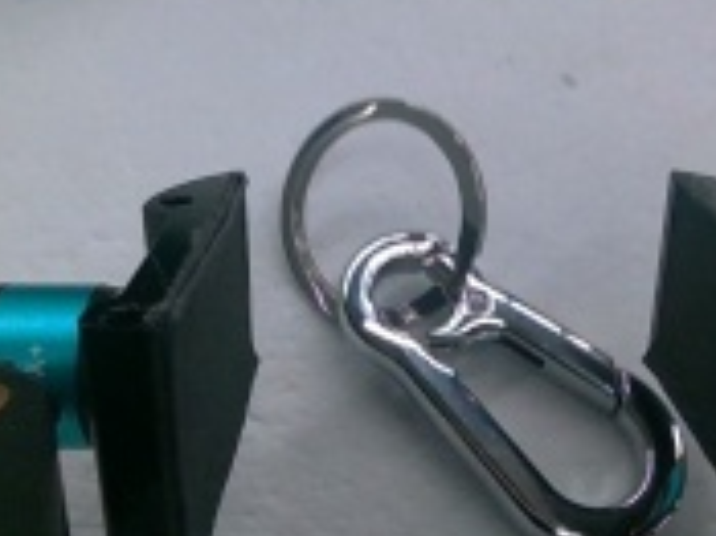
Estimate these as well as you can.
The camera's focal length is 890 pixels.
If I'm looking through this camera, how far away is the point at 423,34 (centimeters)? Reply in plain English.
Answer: It's about 14.0 cm away.
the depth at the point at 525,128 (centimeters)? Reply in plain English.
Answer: 13.0 cm.
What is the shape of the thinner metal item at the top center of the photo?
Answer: A circular ring
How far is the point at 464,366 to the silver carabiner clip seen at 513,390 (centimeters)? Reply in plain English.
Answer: They're about 0.7 cm apart.
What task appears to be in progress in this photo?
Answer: The gripper appears to be positioned to grasp the metal clip and its attached ring.
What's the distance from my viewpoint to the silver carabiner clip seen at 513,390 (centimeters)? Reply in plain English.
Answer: Maybe 11.1 cm.
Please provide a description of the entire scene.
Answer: A shiny silver carabiner clip with a round metal key ring attached lies on a plain, pale surface. Black gripper jaws are visible at the left and right edges, and a teal cylindrical part is visible behind the left jaw.
